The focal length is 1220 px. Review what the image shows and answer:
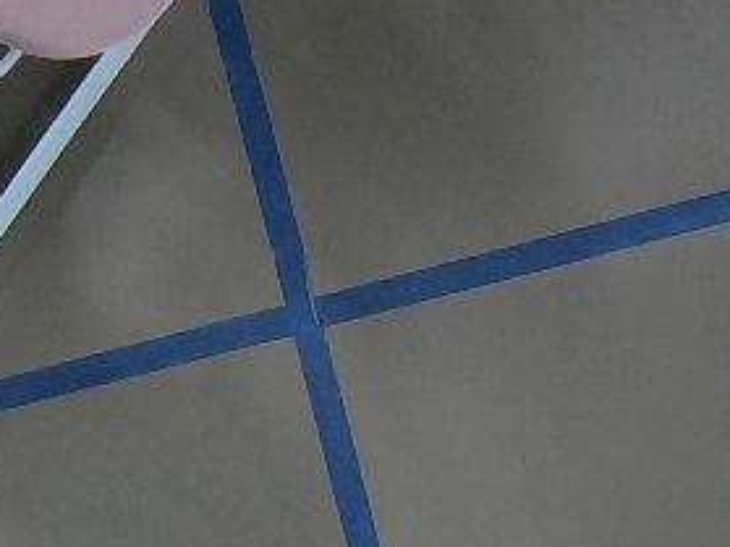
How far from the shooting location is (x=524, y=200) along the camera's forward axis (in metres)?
0.379

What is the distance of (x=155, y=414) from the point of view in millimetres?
380

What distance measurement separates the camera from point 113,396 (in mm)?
381

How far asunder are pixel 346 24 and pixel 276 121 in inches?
1.47

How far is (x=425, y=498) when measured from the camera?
371 millimetres

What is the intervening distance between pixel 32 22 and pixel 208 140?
0.084 metres

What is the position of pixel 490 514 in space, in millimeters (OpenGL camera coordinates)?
(38, -74, -368)

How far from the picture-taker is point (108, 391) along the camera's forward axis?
0.382m

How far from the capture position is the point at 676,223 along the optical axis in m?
0.374

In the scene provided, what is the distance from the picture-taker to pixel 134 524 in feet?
1.235

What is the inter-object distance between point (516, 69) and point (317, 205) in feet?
0.245

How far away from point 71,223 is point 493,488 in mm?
154

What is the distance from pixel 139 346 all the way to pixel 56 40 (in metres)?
0.100

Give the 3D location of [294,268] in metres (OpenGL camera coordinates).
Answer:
(-0.022, 0.001, -0.382)

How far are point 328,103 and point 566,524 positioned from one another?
15.0cm

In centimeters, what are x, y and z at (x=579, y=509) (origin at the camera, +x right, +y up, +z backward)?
(6.6, -7.2, -36.6)

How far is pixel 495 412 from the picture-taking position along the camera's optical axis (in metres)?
0.372

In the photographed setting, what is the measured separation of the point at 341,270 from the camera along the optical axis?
14.99 inches
